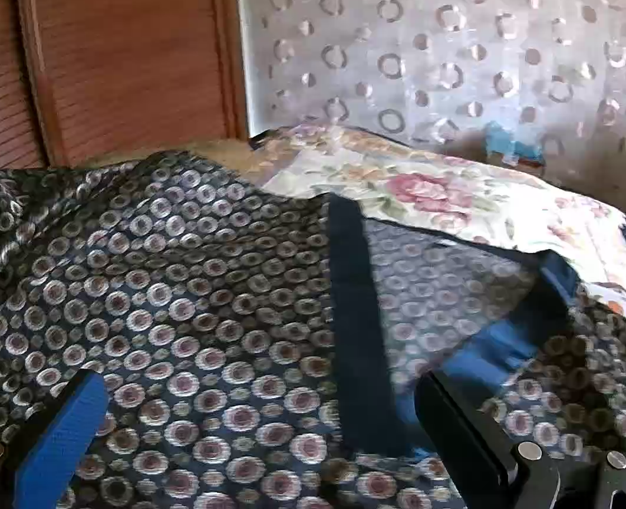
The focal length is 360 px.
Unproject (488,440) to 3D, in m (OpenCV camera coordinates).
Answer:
(0.045, 0.044, 0.075)

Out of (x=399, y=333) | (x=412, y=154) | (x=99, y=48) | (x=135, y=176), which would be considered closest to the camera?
(x=399, y=333)

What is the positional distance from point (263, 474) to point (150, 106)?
103.2cm

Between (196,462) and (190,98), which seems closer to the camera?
(196,462)

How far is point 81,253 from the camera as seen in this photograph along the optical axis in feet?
0.915

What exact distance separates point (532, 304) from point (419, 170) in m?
0.929

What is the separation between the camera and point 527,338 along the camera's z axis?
22.5 cm

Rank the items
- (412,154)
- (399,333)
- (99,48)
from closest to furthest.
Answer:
1. (399,333)
2. (99,48)
3. (412,154)

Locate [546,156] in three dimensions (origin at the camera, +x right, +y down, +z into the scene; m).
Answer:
(1.192, -0.503, 1.559)

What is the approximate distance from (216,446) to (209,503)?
0.111ft

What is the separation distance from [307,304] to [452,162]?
1112 mm

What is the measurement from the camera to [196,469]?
15.6cm

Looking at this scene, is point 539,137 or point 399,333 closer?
point 399,333

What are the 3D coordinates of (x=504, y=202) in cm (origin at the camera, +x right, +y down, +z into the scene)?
(56.3, -15.5, 97.4)

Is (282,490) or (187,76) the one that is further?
(187,76)

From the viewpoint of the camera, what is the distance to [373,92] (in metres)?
1.834

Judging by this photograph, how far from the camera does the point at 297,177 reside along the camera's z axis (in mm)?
1020

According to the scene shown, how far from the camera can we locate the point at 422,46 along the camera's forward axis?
5.208ft

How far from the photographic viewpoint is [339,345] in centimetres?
23.2

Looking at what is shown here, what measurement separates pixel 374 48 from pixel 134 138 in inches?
53.41

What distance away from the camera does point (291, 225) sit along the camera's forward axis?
35.5cm

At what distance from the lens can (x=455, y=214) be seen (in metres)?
0.901

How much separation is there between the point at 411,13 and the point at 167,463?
1.968m
